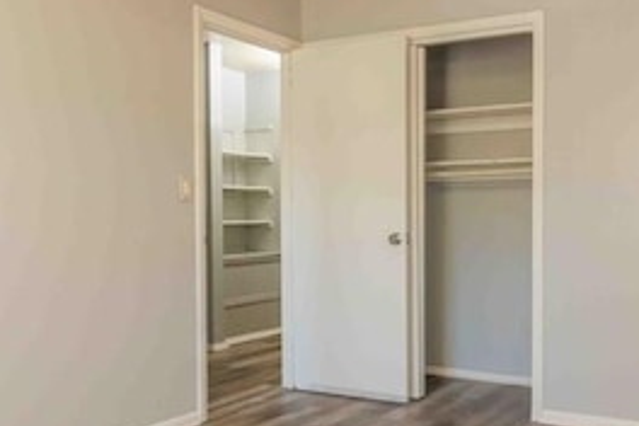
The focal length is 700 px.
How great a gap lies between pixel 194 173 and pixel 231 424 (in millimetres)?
1310

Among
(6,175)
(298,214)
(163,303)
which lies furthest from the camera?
(298,214)

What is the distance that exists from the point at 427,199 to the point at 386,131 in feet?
3.09

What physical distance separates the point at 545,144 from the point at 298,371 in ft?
6.79

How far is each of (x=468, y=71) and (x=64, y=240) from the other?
2.80 metres

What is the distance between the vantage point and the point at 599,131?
3.37m

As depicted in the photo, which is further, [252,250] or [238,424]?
[252,250]

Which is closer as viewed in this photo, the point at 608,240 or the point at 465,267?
the point at 608,240

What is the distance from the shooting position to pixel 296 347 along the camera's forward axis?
445 cm

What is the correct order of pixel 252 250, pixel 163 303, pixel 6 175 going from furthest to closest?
pixel 252 250
pixel 163 303
pixel 6 175

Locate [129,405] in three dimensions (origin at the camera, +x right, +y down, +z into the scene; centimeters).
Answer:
(-86, 90, 338)

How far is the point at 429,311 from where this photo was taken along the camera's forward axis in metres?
4.83

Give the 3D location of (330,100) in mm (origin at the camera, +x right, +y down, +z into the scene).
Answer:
(93, -665, 4300)

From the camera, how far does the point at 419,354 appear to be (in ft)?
13.5

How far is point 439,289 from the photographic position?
480cm

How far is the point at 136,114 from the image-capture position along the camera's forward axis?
3.45 m

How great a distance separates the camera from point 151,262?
350 centimetres

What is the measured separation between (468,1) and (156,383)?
2567 mm

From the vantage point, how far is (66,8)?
316 cm

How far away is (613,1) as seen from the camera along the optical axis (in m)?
3.36

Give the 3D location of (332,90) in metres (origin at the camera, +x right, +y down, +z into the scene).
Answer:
(0.11, -0.72, 4.29)

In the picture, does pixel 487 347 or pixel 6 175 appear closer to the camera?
pixel 6 175

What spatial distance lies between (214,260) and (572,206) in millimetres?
3353
